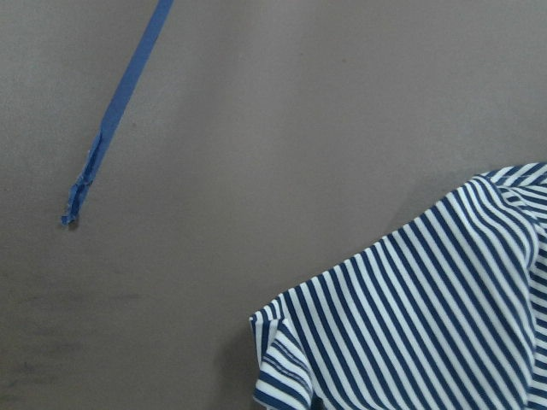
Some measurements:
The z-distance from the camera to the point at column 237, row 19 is 25.6 centimetres.
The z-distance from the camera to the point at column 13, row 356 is 17.9 centimetres.
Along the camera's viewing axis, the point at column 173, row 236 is 20.1 centimetres out.
